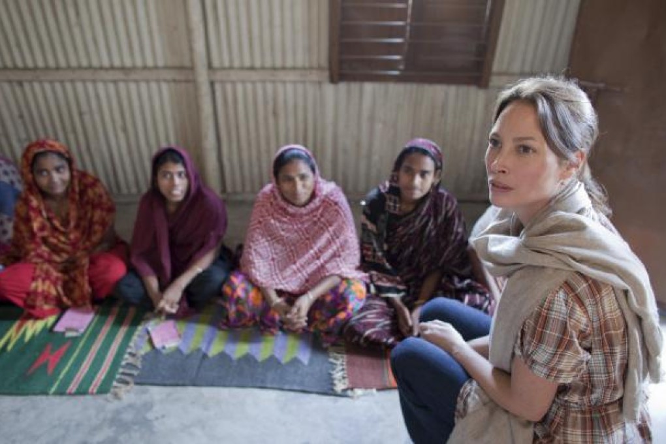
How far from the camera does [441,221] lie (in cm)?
222

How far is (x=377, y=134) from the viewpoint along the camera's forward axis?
11.0ft

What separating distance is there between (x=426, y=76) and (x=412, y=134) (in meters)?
0.46

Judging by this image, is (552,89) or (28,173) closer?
(552,89)

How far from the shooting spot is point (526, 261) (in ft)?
3.21

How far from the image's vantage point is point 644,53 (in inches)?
87.0

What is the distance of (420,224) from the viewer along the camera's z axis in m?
2.21

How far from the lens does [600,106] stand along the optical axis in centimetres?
248

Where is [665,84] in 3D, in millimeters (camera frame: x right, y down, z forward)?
(1633, -676, 2117)

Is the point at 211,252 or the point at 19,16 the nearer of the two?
the point at 211,252

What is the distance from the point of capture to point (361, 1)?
283 centimetres

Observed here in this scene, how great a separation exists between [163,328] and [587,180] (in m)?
1.96

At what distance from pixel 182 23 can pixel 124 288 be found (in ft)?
6.07

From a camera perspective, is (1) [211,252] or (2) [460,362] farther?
(1) [211,252]

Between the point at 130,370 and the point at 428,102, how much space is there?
8.47 ft

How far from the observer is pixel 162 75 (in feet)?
10.2

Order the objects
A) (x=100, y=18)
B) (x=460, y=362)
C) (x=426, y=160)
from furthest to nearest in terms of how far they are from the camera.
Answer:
(x=100, y=18), (x=426, y=160), (x=460, y=362)

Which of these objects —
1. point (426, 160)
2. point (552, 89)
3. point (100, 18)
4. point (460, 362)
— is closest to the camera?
point (552, 89)

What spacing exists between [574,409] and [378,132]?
260 centimetres

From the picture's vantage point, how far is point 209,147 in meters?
3.33

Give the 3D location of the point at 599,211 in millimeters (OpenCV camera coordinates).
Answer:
(722, -29, 1165)

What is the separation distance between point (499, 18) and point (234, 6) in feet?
5.75

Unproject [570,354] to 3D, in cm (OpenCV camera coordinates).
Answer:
(50, 28, 90)
